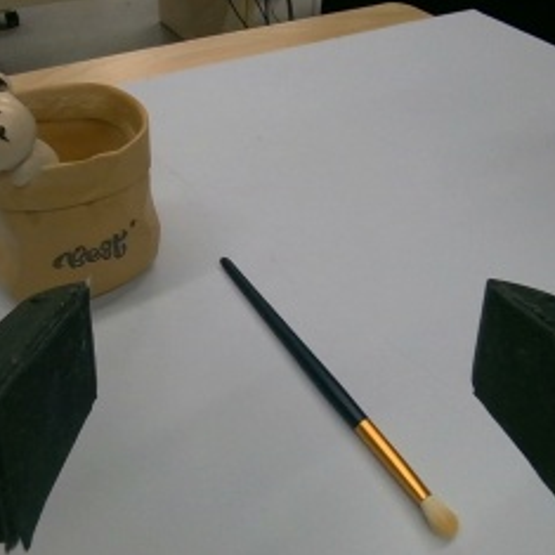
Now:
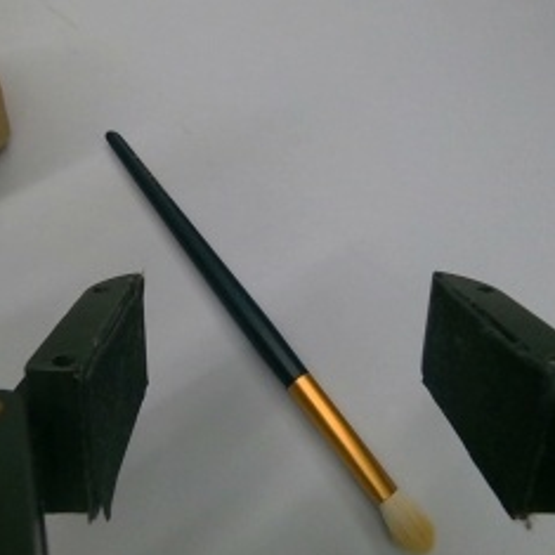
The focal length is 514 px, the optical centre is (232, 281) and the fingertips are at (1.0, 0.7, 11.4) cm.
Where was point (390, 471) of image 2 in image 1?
[426, 484]
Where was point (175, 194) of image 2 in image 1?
[267, 297]
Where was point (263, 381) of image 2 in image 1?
[336, 425]
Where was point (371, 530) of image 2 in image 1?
[416, 521]
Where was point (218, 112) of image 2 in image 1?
[294, 246]
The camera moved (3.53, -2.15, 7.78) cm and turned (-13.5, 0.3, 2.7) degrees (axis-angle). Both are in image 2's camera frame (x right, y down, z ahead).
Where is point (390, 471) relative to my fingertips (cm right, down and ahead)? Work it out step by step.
In image 1: (426, 484)
Lens distortion: small
With the camera's turn undone = (426, 484) rotated by (13.5, -0.3, -2.7) degrees = (418, 345)
Parallax in y = 345 − 471 = -126 px
Pixels from centre = 345 − 281 = 64 px
Depth = (focal length × move down − pixels from centre × move ahead) / parallax = (514 × (-2.15) − 64 × 7.78) / (-126) = (-1105.1 − 497.92) / (-126) = -1603.02 / (-126) = 12.7 cm
Right of the camera = (x − centre x) × depth / focal length = (390 − 232) × 12.7 / 514 = 3.9 cm
Down from the camera = (y − centre y) × depth / focal length = (471 − 281) × 12.7 / 514 = 4.7 cm
Offset = (right, down, depth) − fingertips = (3.9, 4.7, 12.7) − (1.0, 0.7, 11.4) = (2.9, 4.0, 1.3) cm
If I closed now, would that point be between the fingertips? no
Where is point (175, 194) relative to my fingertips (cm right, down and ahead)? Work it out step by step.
In image 1: (267, 297)
Lens distortion: small
With the camera's turn undone = (267, 297) rotated by (13.5, -0.3, -2.7) degrees = (263, 173)
Parallax in x = 263 − 175 = 88 px
Pixels from centre = 263 − 232 = 31 px
Depth = (focal length × move right − pixels from centre × move ahead) / parallax = (514 × 3.53 − 31 × 7.78) / 88 = (1814.42 − 241.18) / 88 = 1573.24 / 88 = 17.9 cm
Right of the camera = (x − centre x) × depth / focal length = (175 − 232) × 17.9 / 514 = -2.0 cm
Down from the camera = (y − centre y) × depth / focal length = (194 − 281) × 17.9 / 514 = -3.0 cm
Offset = (right, down, depth) − fingertips = (-2.0, -3.0, 17.9) − (1.0, 0.7, 11.4) = (-3.0, -3.7, 6.5) cm
If I closed now, would that point be between the fingertips? no
